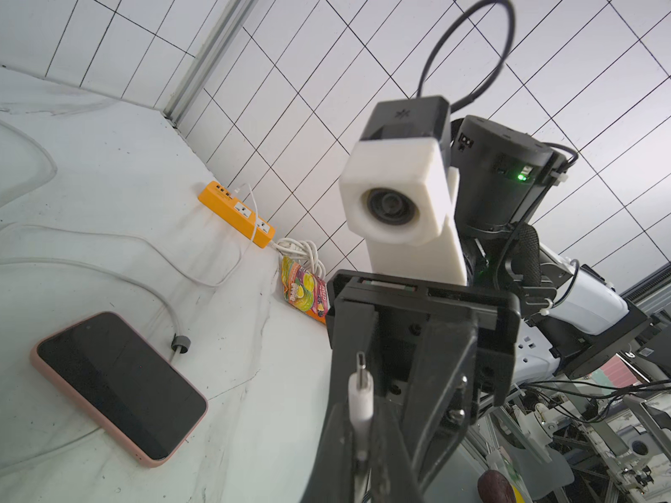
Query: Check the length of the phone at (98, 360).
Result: 150 mm
